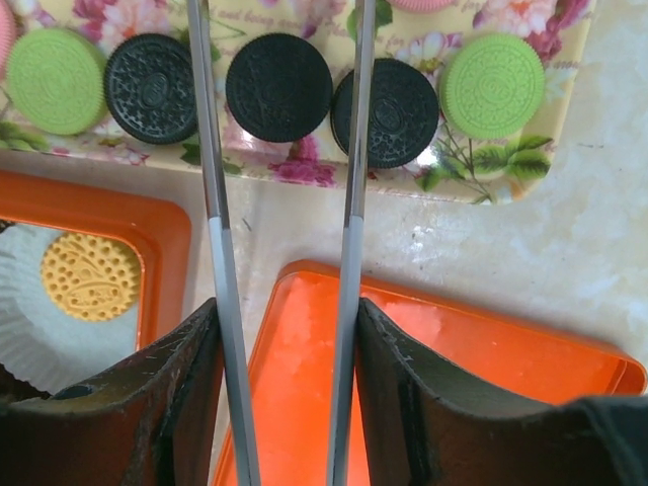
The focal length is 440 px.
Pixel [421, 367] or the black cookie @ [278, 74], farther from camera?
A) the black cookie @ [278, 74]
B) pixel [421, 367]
A)
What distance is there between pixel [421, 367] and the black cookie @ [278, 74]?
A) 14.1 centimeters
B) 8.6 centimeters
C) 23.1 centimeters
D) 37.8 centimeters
A)
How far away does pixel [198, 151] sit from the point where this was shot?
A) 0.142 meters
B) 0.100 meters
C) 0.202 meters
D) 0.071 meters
C)
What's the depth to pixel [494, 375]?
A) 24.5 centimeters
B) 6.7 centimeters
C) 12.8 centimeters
A)
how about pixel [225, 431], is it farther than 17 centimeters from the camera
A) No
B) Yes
B)
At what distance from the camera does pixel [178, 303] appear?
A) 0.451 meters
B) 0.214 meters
B)
